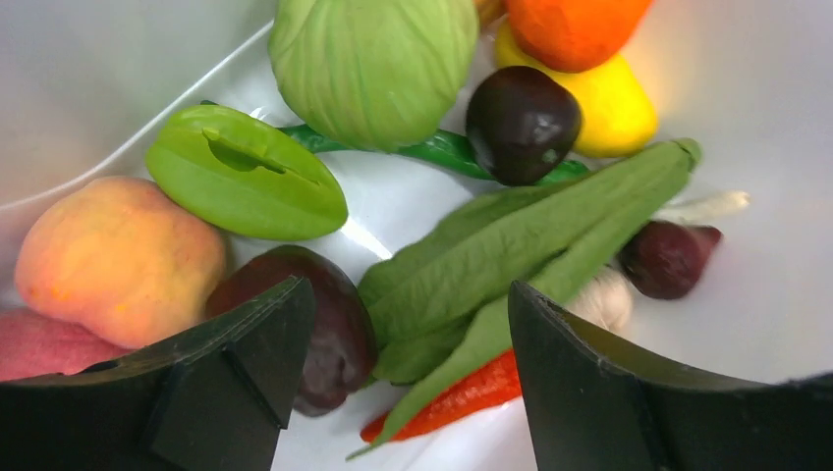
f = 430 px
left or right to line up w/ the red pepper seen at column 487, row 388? Right
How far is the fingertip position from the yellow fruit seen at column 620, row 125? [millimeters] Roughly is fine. 187 mm
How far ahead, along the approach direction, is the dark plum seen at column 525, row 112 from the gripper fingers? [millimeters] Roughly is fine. 105 mm
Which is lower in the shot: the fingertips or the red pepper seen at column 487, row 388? The red pepper seen at column 487, row 388
